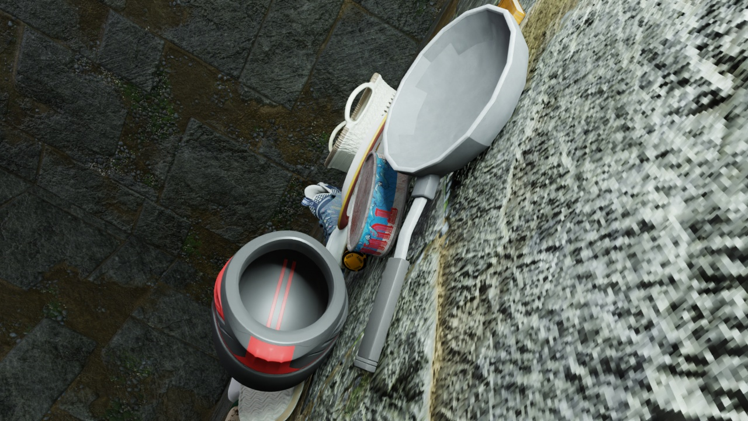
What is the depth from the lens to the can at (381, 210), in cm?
68.0
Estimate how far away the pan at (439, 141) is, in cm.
49.9
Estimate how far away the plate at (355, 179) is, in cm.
83.4
